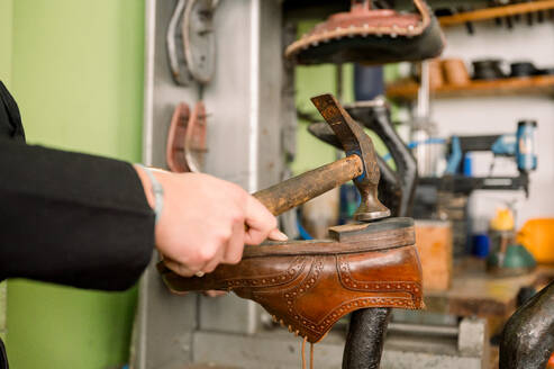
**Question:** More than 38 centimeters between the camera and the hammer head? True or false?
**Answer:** true

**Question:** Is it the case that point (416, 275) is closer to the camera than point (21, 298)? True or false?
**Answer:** true

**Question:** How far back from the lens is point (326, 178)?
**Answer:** roughly 70 centimeters

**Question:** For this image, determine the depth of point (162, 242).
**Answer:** roughly 57 centimeters

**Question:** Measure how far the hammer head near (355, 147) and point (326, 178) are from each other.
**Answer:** roughly 5 centimeters

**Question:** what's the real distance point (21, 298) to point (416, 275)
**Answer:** roughly 47 centimeters

